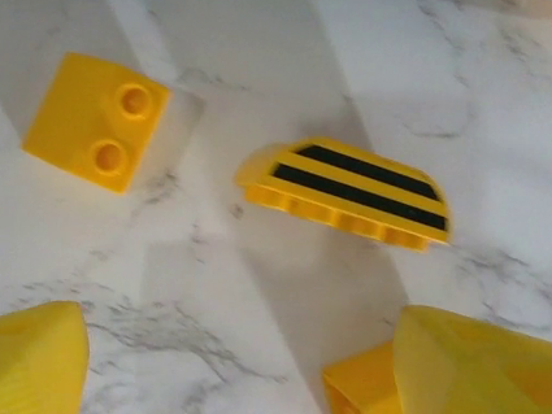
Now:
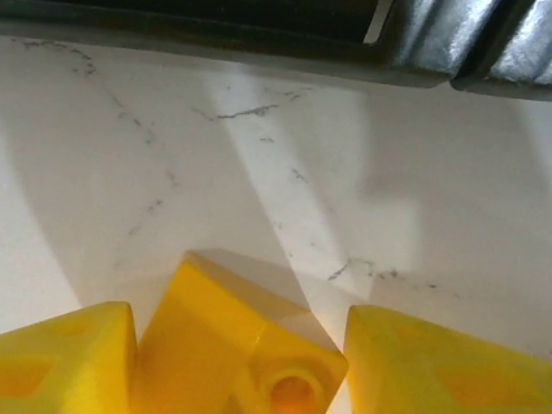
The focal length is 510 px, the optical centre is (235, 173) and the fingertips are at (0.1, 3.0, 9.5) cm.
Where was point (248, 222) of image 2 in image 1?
[118, 43]
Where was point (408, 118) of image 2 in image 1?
out of view
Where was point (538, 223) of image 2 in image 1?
[311, 42]
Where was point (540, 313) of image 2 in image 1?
[316, 104]
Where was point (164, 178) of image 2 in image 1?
[59, 13]
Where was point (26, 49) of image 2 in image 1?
out of view
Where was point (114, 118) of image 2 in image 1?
out of view
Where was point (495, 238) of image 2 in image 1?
[284, 56]
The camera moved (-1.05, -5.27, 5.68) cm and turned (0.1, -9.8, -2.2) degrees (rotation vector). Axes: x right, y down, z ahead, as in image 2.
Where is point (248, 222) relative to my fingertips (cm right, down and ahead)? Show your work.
Same point in image 1: (118, 43)
Lens distortion: small
With the camera's turn undone = (118, 43) rotated by (-0.1, 9.8, 2.2) degrees = (212, 44)
Parallax in y = 44 - 222 = -178 px
Pixels from centre = 44 - 173 = -129 px
Depth = (focal length × move down - pixels from centre × move ahead) / parallax = (510 × (-5.27) - (-129) × 5.68) / (-178) = (-2687.7 - (-732.72)) / (-178) = -1954.98 / (-178) = 11.0 cm
Right of the camera = (x - centre x) × depth / focal length = (248 - 235) × 11.0 / 510 = 0.3 cm
Down from the camera = (y - centre y) × depth / focal length = (222 - 173) × 11.0 / 510 = 1.1 cm
From the fingertips = (right, down, depth) - fingertips = (0.3, 1.1, 11.0) - (0.1, 3.0, 9.5) = (0.2, -1.9, 1.5) cm
Between the fingers? no
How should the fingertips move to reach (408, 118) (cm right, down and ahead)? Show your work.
Same point in image 1: out of view, so can't triangulate
Depth ≈ 11.1 cm
Right of the camera = (x - centre x) × depth / focal length = (408 - 235) × 11.1 / 510 = 3.8 cm
Down from the camera = (y - centre y) × depth / focal length = (118 - 173) × 11.1 / 510 = -1.2 cm
From the fingertips = (right, down, depth) - fingertips = (3.8, -1.2, 11.1) - (0.1, 3.0, 9.5) = (3.7, -4.2, 1.6) cm
Between the fingers? no
